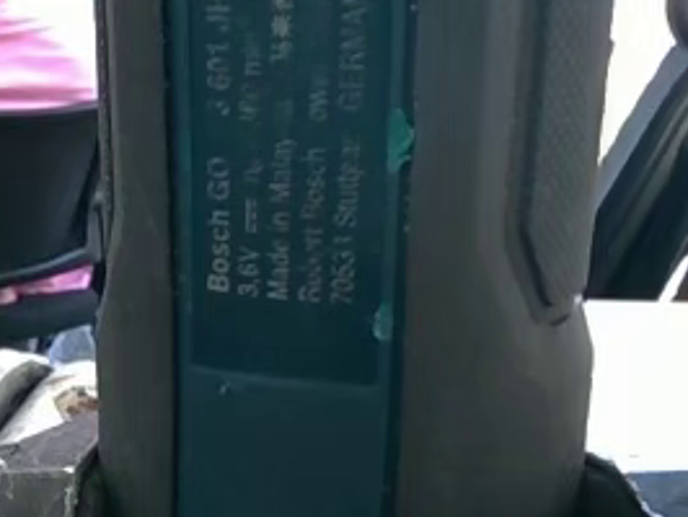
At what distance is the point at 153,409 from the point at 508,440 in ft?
0.081

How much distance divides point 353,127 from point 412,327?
0.013 metres

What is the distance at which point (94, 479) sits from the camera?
77 mm

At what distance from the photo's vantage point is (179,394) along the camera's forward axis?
69 mm

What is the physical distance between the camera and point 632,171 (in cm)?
93.5

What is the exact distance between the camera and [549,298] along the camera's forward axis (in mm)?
69

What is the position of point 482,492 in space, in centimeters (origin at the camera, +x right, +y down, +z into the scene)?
(0.9, 1.6, 7.0)

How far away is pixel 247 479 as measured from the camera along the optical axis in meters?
0.069

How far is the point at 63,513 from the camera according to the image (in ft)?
0.234

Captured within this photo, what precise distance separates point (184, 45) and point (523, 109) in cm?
2.1

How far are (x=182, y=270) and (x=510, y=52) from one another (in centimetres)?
2.5

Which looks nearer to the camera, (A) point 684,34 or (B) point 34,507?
(B) point 34,507

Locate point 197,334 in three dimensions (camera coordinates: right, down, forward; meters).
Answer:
(-0.010, 0.005, 0.067)

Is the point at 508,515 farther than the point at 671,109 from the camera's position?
No

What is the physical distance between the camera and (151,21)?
0.064 meters

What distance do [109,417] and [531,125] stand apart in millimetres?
36

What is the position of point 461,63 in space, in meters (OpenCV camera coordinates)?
(0.007, -0.012, 0.063)

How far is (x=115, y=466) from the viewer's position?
7.5 cm

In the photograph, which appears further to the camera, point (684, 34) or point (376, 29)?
point (684, 34)

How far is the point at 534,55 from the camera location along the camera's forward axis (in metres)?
0.065
